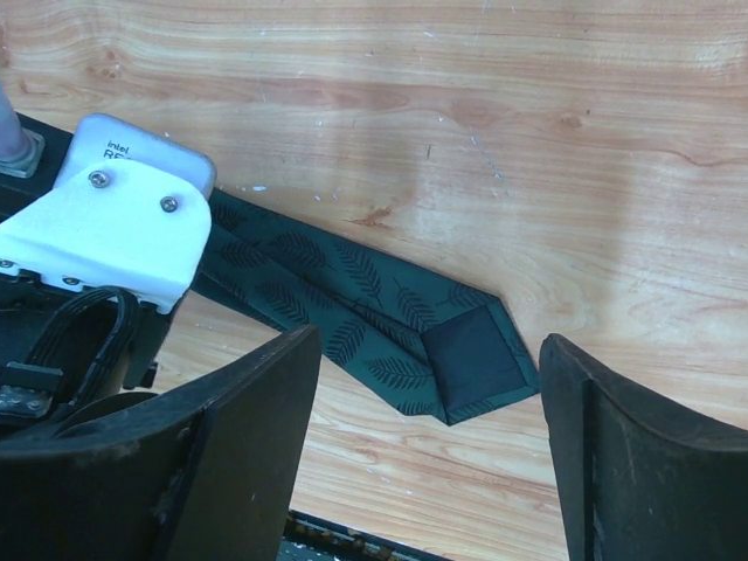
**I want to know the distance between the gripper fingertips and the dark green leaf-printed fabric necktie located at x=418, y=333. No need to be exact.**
13 centimetres

